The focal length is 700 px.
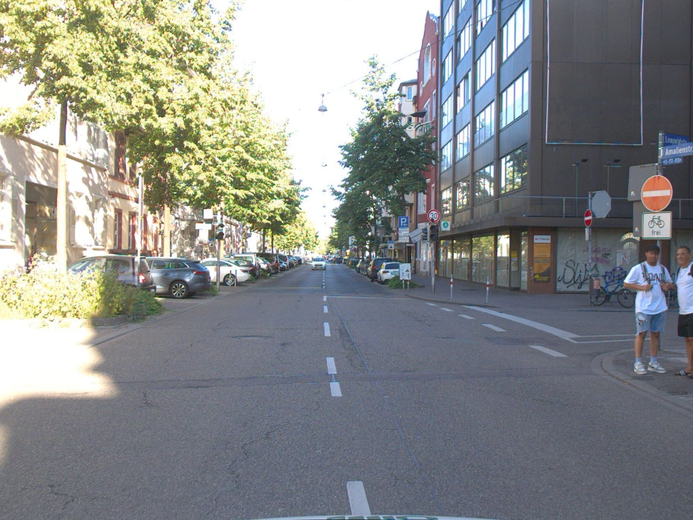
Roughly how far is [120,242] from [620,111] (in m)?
26.0

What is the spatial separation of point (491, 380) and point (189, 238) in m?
50.9

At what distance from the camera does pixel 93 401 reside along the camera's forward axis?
291 inches

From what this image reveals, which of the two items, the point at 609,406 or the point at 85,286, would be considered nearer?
the point at 609,406

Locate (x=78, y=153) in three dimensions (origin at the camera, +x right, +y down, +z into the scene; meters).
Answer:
(-12.18, -4.60, 31.73)

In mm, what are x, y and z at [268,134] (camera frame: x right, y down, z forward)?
(-4941, -7534, 44054)

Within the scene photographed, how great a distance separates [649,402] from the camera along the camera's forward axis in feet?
25.8

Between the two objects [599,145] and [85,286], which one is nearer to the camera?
[85,286]

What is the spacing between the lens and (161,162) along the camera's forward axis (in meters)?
30.6

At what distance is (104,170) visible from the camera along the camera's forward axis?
3517cm

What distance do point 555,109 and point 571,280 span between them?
6.89 m

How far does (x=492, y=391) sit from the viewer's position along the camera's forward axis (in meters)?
8.27

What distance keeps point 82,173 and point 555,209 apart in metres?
21.2

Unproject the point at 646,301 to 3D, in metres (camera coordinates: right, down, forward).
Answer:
(4.20, 0.55, 9.79)

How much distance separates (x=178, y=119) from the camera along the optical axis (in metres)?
25.2

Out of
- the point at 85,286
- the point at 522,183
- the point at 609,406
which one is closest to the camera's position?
the point at 609,406

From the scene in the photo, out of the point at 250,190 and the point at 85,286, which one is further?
the point at 250,190

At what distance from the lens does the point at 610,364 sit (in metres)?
10.5

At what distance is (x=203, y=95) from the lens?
25233mm

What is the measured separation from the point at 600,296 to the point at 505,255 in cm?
961

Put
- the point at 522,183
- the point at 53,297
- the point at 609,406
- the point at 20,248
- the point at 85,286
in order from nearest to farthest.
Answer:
the point at 609,406, the point at 53,297, the point at 85,286, the point at 20,248, the point at 522,183

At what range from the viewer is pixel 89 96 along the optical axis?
1597cm

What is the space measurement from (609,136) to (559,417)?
2505cm
